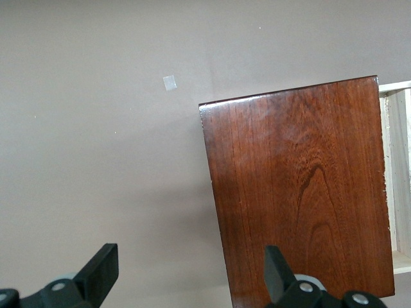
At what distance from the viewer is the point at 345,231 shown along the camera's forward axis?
0.372 m

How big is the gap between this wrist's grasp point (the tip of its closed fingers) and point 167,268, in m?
0.494

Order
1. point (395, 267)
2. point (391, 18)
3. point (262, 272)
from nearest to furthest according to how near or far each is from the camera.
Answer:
point (262, 272) < point (395, 267) < point (391, 18)

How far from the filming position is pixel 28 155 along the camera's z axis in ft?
1.861

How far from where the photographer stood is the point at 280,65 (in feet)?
1.788

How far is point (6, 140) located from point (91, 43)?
0.296 metres

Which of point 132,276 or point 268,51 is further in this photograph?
point 132,276

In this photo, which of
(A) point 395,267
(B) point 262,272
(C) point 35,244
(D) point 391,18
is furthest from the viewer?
(C) point 35,244

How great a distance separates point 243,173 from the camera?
36.0 cm

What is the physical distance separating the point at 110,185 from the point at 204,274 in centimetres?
31.0

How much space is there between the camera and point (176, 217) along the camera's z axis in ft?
1.925

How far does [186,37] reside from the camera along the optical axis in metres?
0.537

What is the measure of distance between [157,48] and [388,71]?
0.513m

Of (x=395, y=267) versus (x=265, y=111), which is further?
(x=395, y=267)

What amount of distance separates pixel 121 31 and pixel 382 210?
0.594 m

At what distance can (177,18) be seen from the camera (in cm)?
53.2

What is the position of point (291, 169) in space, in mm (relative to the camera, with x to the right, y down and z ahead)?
(121, 19, 360)

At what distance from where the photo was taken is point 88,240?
59.3cm

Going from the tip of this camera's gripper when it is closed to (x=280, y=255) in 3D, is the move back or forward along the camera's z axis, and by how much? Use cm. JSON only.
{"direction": "back", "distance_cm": 3.1}

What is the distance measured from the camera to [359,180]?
0.363 m

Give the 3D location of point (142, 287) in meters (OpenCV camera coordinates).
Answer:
(-0.161, 0.321, 0.608)

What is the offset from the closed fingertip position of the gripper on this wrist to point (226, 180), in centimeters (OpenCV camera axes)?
(3.8, -2.8, 19.7)

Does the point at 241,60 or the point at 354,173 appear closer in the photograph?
the point at 354,173

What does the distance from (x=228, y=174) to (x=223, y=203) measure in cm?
4.4

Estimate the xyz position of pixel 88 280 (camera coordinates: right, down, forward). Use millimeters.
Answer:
(-56, 58, 115)

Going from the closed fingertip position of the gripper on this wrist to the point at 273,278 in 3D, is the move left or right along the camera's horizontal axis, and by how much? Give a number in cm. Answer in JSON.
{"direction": "right", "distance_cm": 4.4}

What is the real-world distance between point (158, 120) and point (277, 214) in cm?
33.1
